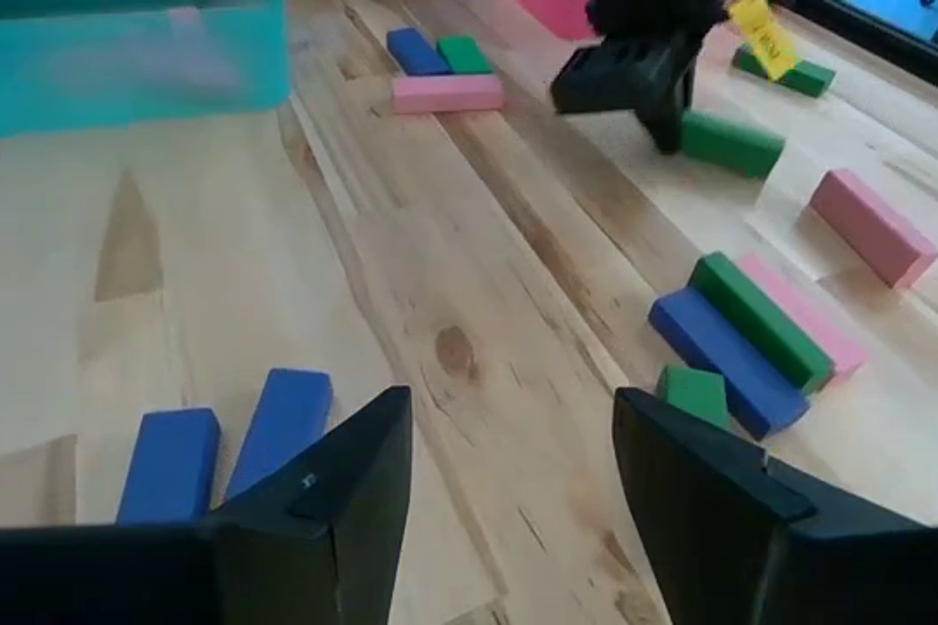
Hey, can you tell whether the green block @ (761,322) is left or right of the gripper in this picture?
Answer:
right
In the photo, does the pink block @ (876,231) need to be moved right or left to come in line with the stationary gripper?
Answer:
left
